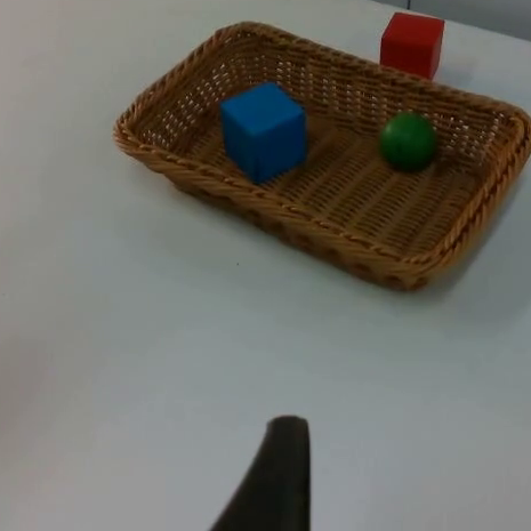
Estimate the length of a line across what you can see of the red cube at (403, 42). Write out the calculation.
True span ≈ 5.4 cm
Edges: (381, 39), (440, 49)
Span in pixels = √((440 − 381)² + (49 − 39)²) = 60 px
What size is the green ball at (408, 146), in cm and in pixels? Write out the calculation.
True span ≈ 4.4 cm
Edges: (408, 113), (408, 170)
Span in pixels = 170 − 113 = 57 px
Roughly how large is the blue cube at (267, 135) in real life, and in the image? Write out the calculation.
True span ≈ 6.9 cm
Edges: (245, 91), (285, 171)
Span in pixels = √((285 − 245)² + (171 − 91)²) = 89 px
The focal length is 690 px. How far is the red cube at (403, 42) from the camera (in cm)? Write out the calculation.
Depth = focal length × true span / span in pixels = 690 × 5.4 / 60 = 62.1 cm
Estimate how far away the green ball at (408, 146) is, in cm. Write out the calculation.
Depth = focal length × true span / span in pixels = 690 × 4.4 / 57 = 53.3 cm
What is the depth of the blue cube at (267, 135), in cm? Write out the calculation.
Depth = focal length × true span / span in pixels = 690 × 6.9 / 89 = 53.5 cm
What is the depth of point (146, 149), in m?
0.52
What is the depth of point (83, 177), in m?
0.59
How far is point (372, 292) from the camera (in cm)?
50.3
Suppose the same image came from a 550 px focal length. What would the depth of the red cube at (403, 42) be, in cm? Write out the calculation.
Depth = focal length × true span / span in pixels = 550 × 5.4 / 60 = 49.5 cm
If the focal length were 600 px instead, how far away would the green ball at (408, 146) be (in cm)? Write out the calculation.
Depth = focal length × true span / span in pixels = 600 × 4.4 / 57 = 46.3 cm
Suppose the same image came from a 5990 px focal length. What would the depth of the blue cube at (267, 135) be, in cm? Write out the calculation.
Depth = focal length × true span / span in pixels = 5990 × 6.9 / 89 = 464.4 cm
